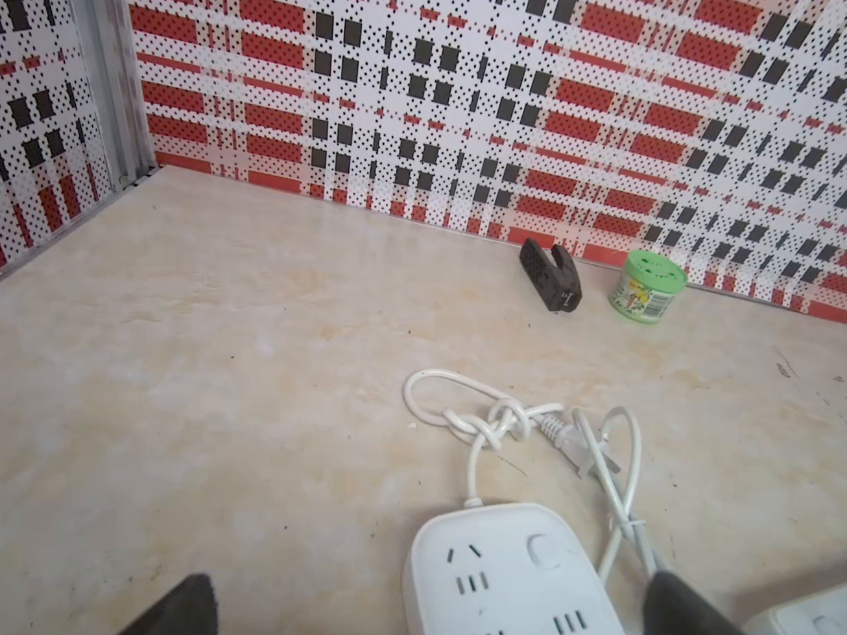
Prompt: If a right-to-left scan line sweeps across the photo, does it pass the gripper before or after the black clip seen at column 555, row 279?
Response: after

Prompt: From the camera's view, does the black clip seen at column 555, row 279 add to the count of things on the gripper's left side?
Response: no

